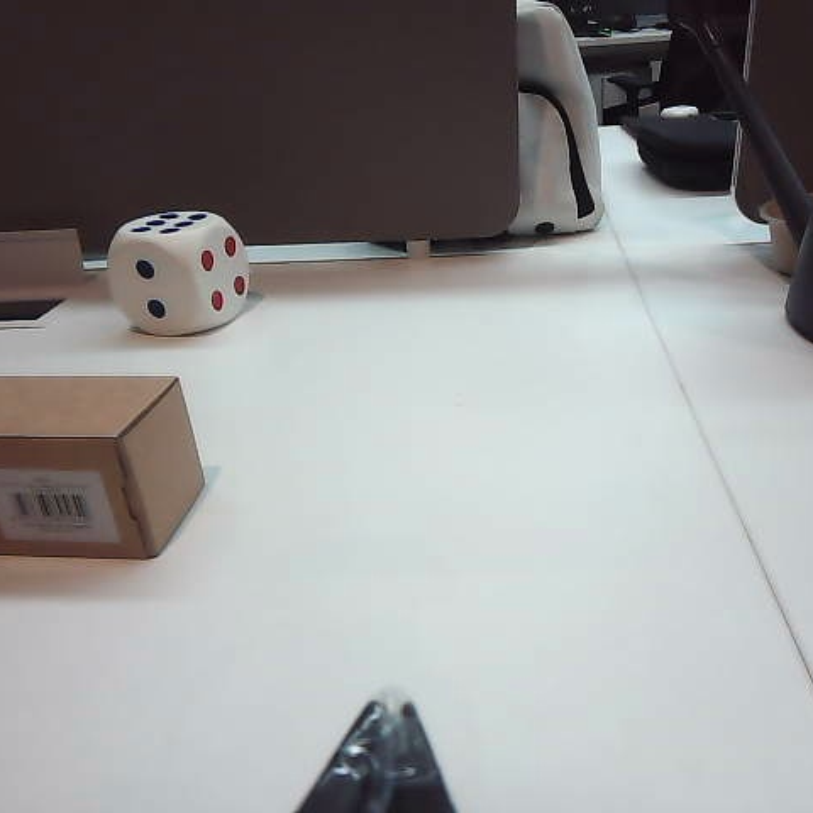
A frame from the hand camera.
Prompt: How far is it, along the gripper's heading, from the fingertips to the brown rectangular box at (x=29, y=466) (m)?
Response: About 0.220 m.

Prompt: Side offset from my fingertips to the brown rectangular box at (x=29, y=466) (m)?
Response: 0.193 m left.

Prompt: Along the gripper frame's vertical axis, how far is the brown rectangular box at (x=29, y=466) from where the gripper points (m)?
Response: 0.127 m down.

